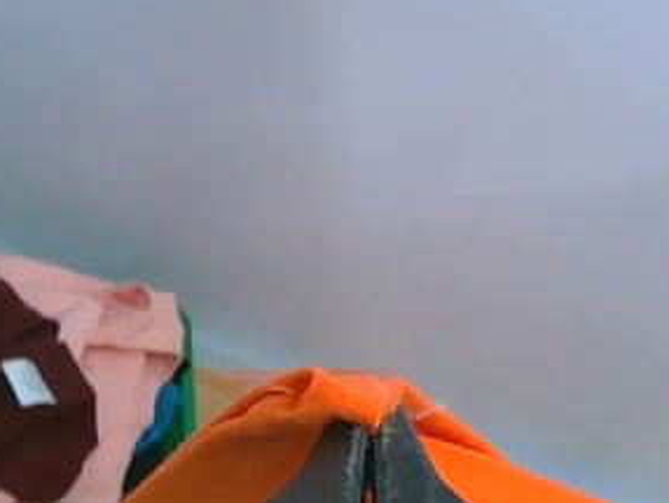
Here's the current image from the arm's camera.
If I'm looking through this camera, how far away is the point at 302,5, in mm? 652 mm.
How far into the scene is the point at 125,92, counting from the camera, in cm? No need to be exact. 70 cm.
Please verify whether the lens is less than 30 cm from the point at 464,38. No.
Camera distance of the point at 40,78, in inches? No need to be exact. 28 in.
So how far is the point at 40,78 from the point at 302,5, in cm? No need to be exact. 21 cm.
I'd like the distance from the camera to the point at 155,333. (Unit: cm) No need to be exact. 73 cm.
